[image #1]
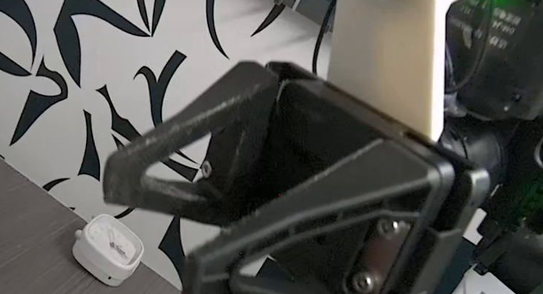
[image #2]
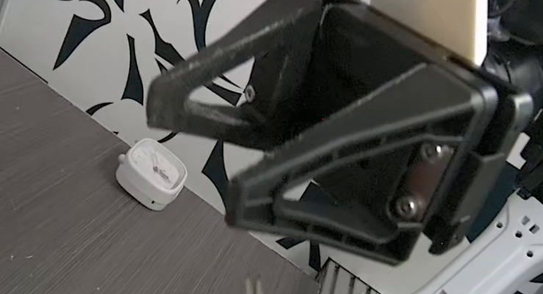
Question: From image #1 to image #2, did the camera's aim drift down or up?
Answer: down

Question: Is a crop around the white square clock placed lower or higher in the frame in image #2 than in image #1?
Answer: higher

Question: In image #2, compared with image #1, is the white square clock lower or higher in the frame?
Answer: higher

